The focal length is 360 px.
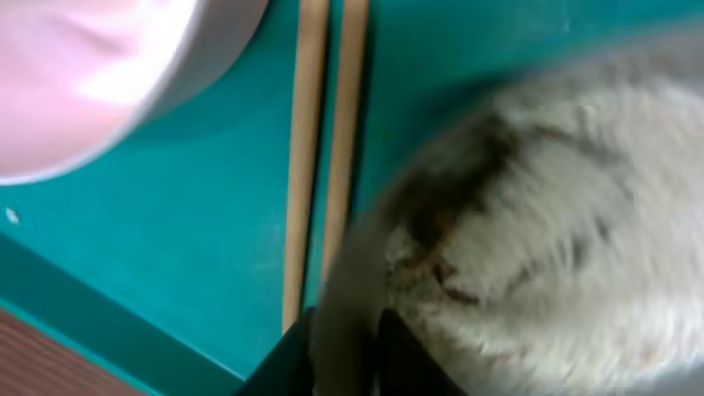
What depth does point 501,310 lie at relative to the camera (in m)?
0.102

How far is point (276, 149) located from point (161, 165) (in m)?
0.041

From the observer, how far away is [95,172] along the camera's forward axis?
12.0 centimetres

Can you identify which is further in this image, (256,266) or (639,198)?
(256,266)

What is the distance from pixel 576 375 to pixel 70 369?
19.9 cm

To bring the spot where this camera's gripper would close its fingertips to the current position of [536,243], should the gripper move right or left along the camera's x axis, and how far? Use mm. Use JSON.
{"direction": "right", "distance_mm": 52}

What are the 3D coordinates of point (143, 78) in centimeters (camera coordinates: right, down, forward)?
(-5.7, -3.3, 9.9)

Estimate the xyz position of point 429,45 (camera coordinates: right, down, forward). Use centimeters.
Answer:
(2.0, -3.8, 9.0)

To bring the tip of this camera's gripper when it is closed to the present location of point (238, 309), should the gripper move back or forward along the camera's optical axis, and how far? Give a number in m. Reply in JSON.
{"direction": "forward", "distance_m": 0.034}

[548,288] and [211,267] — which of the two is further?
[211,267]

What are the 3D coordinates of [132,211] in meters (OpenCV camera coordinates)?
(-0.075, 0.005, 0.123)

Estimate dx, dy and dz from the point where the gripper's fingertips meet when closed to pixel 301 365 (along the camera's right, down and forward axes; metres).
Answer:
(-0.008, -0.004, -0.029)

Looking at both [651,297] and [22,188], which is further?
[22,188]

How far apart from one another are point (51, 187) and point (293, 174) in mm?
92

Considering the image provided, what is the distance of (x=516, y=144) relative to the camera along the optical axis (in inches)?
3.58

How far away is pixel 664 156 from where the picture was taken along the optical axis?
87 millimetres

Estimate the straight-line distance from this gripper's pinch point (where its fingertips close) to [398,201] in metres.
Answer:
0.036

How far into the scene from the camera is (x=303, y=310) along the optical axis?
0.121 metres

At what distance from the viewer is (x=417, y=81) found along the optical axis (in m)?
0.093

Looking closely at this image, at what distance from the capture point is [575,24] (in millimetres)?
84

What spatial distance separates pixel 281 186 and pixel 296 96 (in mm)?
29

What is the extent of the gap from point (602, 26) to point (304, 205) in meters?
0.087

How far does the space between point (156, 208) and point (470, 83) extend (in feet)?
0.348

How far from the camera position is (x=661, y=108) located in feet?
0.277

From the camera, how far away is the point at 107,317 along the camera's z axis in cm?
13.1
